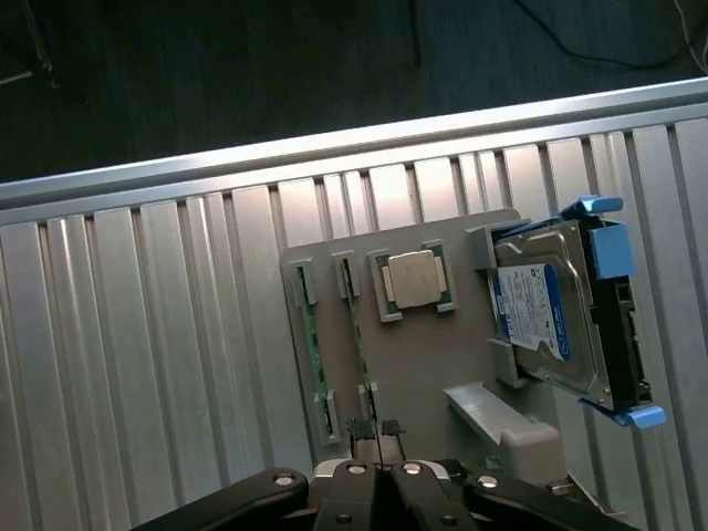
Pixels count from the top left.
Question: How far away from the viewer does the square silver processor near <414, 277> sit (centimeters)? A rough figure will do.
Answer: ~35 cm

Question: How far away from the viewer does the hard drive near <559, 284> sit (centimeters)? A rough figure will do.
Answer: ~25 cm

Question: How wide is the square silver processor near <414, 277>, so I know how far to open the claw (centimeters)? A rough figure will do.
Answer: ~5 cm

